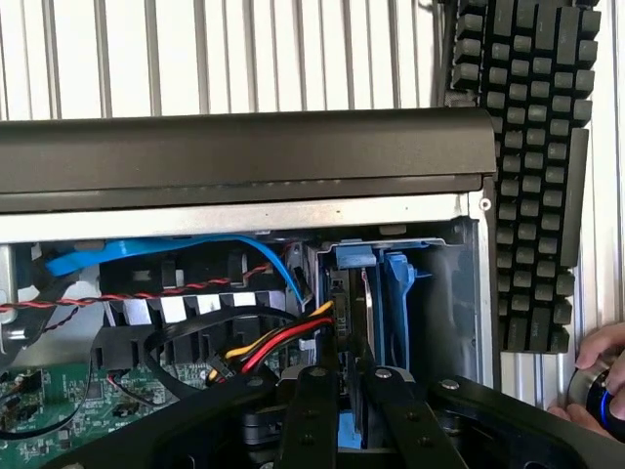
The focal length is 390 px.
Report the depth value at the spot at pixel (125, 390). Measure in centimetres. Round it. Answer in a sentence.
The spot at pixel (125, 390) appears at a camera distance of 28 cm.
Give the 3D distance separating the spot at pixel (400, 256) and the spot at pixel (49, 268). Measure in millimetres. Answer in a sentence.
The direct distance between the spot at pixel (400, 256) and the spot at pixel (49, 268) works out to 163 mm.
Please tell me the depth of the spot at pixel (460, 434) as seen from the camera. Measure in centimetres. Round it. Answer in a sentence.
The camera sees the spot at pixel (460, 434) at a depth of 10 cm.
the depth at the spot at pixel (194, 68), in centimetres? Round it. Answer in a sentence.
Relative to the camera, the spot at pixel (194, 68) sits at a depth of 32 cm.
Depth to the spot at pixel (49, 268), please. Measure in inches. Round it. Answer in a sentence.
The estimated depth of the spot at pixel (49, 268) from the camera is 7 in.
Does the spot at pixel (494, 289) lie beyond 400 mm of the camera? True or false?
False.
